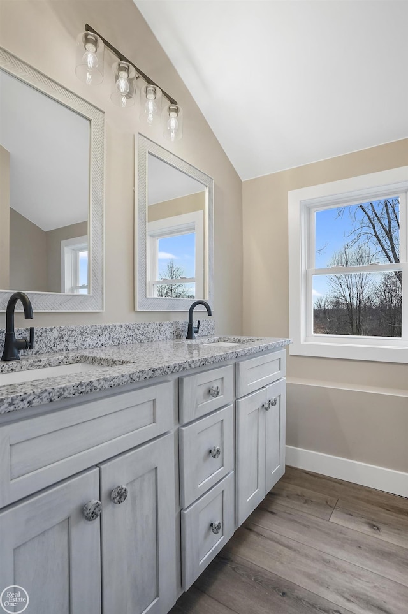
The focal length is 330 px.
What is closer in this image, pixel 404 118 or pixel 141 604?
pixel 141 604

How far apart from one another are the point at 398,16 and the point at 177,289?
1759 mm

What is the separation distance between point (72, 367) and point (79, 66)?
4.14ft

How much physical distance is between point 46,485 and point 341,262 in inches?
89.4

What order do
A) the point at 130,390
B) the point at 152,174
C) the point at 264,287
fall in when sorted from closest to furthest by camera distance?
the point at 130,390
the point at 152,174
the point at 264,287

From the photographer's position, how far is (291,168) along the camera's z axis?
2.50 meters

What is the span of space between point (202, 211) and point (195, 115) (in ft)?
2.09

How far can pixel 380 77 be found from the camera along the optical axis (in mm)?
1860

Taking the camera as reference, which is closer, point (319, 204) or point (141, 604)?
point (141, 604)

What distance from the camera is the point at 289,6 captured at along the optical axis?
167cm

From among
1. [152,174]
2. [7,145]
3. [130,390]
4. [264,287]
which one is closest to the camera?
[130,390]

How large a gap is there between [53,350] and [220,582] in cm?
114

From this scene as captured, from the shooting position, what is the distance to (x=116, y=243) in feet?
5.49

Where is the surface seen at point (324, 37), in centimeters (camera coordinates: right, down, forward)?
(64, -142, 176)

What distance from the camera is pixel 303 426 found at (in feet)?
7.55

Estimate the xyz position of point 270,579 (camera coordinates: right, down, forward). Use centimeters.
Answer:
(27, 110, 134)

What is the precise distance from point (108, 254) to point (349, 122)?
173cm

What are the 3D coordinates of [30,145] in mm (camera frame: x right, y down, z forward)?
(-680, -637, 1312)

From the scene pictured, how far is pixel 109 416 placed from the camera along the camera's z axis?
2.88 feet

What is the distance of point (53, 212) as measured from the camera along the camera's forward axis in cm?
140

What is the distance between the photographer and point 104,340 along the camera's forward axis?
5.14 feet

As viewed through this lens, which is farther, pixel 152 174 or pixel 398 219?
pixel 398 219

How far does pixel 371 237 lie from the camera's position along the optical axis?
91.6 inches
